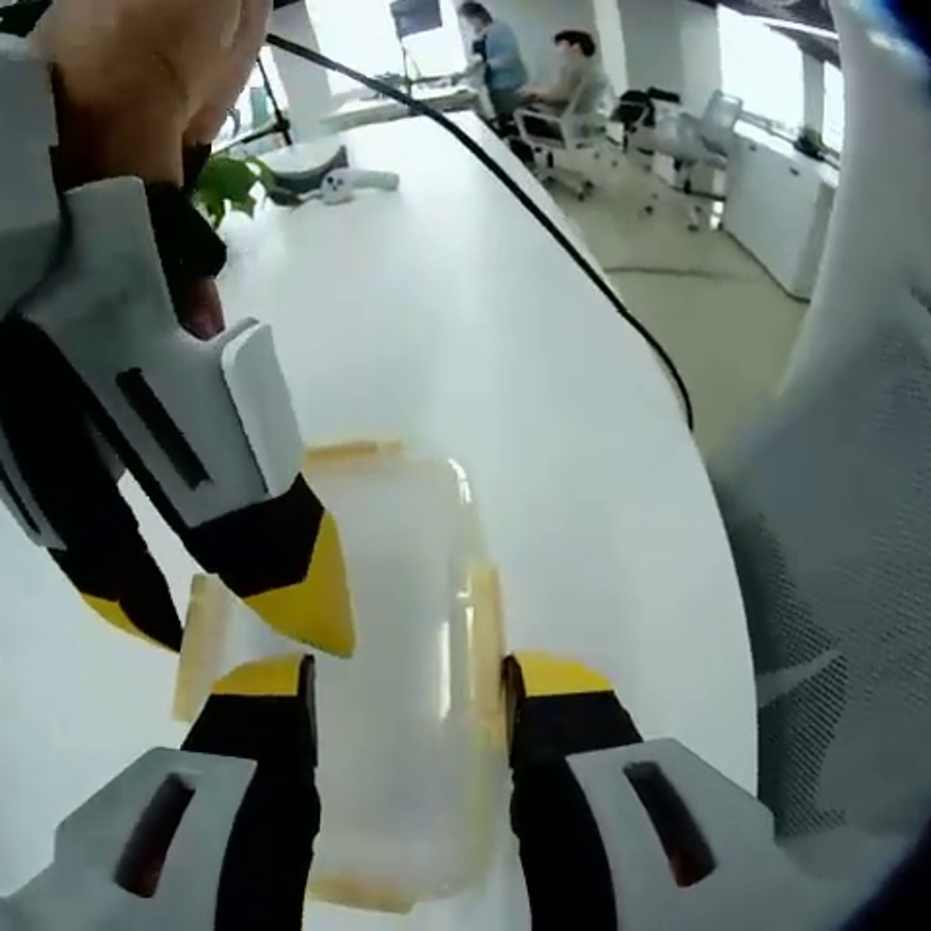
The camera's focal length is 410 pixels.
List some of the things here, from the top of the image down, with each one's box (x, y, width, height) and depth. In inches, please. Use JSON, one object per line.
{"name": "green potted plant", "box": [192, 153, 81, 76], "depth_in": 16.5}
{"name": "clear plastic container", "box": [175, 444, 331, 468], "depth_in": 6.0}

